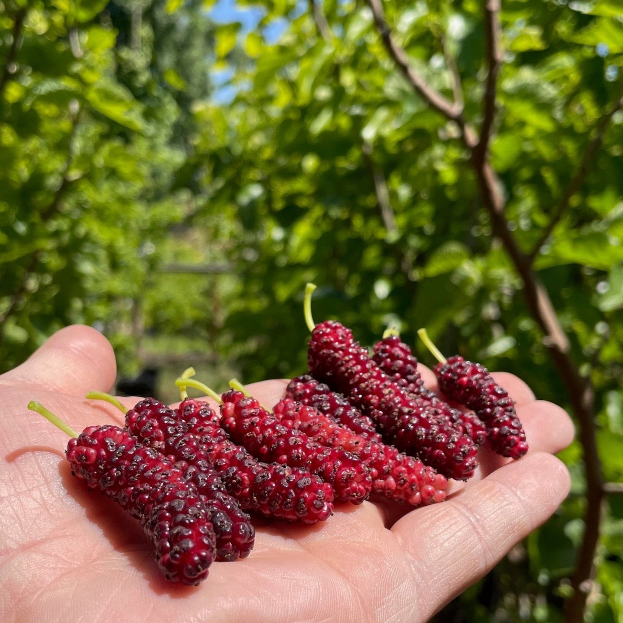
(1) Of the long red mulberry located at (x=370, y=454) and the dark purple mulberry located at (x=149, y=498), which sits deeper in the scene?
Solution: the long red mulberry
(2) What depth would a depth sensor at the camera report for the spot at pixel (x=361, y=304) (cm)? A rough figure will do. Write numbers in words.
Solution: twenty-six centimetres
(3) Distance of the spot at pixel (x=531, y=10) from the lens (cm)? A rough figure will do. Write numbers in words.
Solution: nineteen centimetres
